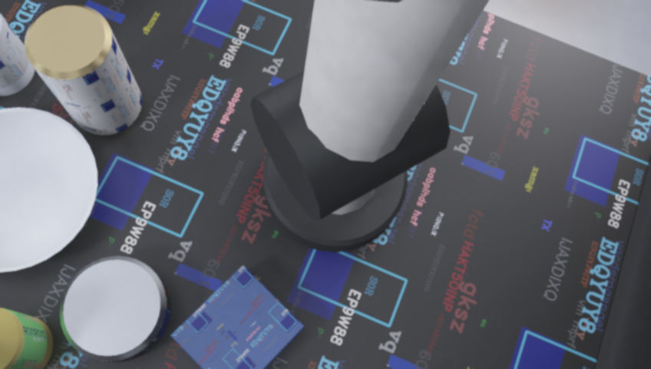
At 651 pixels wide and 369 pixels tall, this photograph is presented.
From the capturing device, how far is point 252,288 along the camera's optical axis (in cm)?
53.3

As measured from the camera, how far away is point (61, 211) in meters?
0.57

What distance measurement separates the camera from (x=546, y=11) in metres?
1.68

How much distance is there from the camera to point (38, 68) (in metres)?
0.48

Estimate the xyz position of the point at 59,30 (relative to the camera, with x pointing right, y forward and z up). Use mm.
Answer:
(-206, 489, 119)

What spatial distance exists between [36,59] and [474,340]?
0.43 metres

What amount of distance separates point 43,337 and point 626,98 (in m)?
0.59

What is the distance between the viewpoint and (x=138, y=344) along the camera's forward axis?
50.6 centimetres

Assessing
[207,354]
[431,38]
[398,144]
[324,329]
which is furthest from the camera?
[324,329]

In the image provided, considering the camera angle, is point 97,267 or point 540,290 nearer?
point 97,267

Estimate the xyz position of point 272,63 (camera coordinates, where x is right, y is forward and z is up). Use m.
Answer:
(-0.053, 0.629, 0.120)

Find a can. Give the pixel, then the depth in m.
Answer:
(115,310), 0.513 m

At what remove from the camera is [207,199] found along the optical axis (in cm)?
58.3

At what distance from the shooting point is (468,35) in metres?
0.65

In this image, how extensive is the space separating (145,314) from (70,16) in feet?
0.80

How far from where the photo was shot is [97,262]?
1.723 feet

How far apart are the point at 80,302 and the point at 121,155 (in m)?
0.14

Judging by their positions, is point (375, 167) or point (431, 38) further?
point (375, 167)
